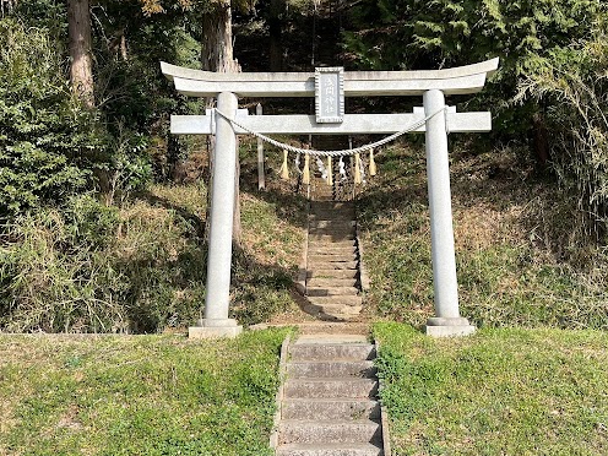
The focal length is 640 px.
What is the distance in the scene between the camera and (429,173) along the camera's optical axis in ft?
26.4

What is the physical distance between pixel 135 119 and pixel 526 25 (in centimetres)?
804

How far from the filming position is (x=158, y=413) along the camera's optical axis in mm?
6010

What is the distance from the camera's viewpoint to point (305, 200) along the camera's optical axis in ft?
48.7

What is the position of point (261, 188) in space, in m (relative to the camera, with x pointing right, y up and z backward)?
(-0.97, 0.92, -14.94)

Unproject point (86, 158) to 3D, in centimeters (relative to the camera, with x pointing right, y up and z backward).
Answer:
(-358, 114, -1077)

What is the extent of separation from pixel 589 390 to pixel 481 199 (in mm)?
7509

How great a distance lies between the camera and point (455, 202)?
1318 cm

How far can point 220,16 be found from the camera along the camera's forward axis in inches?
441

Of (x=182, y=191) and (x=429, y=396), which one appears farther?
(x=182, y=191)

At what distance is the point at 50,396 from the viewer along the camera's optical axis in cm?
638

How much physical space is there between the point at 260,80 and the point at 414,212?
6.15 metres

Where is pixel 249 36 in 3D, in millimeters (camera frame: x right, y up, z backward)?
(-1885, 6703, -22708)

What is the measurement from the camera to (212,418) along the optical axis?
5911 millimetres

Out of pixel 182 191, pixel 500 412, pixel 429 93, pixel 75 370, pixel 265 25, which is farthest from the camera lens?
pixel 265 25

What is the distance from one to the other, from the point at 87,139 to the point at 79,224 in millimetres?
1457

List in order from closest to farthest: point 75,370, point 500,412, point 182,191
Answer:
point 500,412 < point 75,370 < point 182,191

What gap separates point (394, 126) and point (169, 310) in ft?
15.7

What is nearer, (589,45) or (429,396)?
(429,396)

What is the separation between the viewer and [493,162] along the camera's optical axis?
45.8 feet

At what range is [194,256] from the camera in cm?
1150

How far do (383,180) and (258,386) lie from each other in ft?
31.2

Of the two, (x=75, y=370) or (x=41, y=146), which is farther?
(x=41, y=146)
